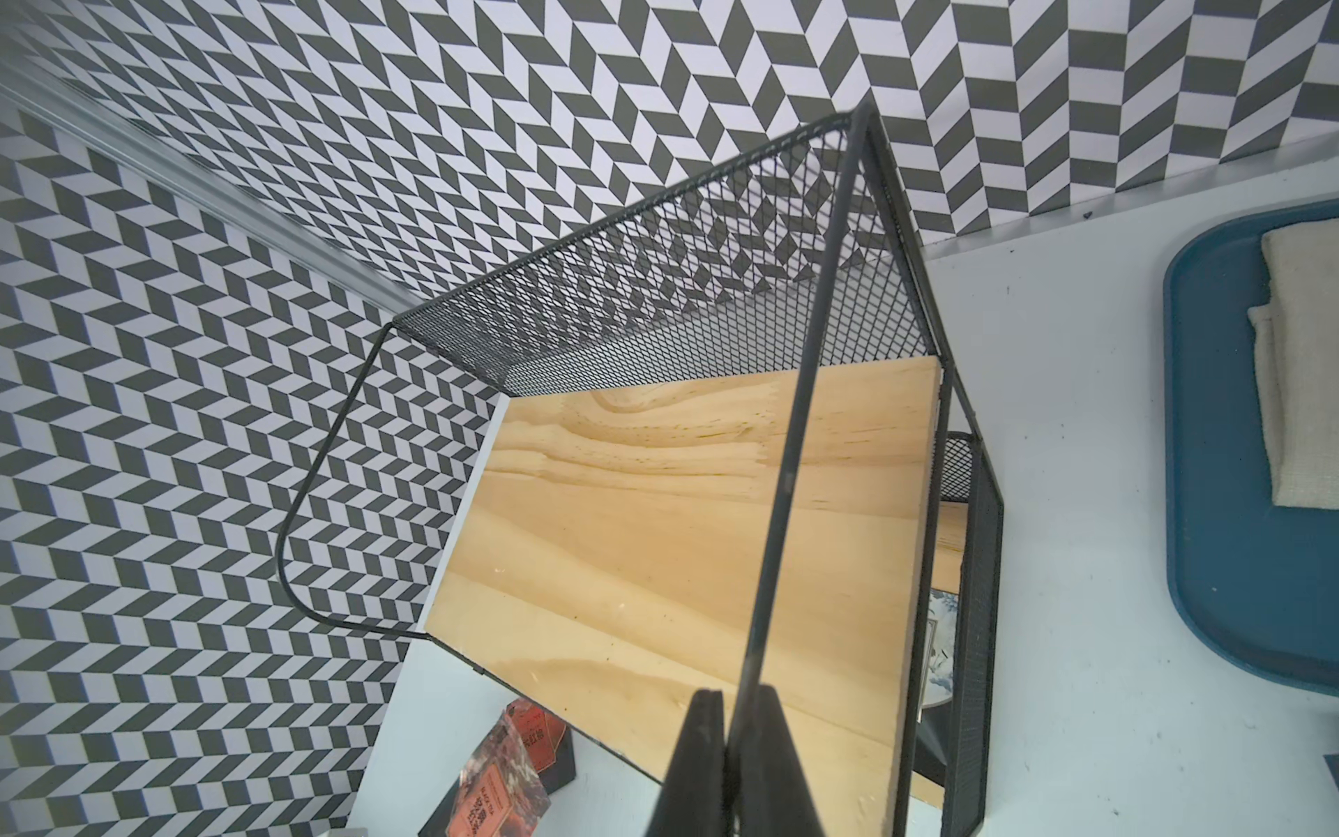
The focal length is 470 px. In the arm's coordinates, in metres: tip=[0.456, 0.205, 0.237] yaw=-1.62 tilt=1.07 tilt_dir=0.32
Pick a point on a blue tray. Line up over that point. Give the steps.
Blue tray: at (1238, 530)
Going straight down, the gripper lands at: (808, 704)
Offset right in the image ≈ 0.153 m
Offset up in the image ≈ 0.072 m
Image right, in the arm's axes = (cos(yaw), sin(yaw)) = (cos(-1.62), sin(-1.62)) = (-0.049, -0.999)
Image up, in the arm's axes = (-sin(yaw), cos(yaw)) = (0.999, -0.049)
Move = offset right * image right + offset up * image up = 0.153 * (-0.049, -0.999) + 0.072 * (0.999, -0.049) = (0.064, -0.156) m
New position = tip + move = (0.456, 0.205) + (0.064, -0.156) = (0.520, 0.049) m
Length of the move = sqrt(0.064^2 + (-0.156)^2) = 0.169 m
Lined up to begin with (within 0.02 m)? 0.169 >= 0.02, so no
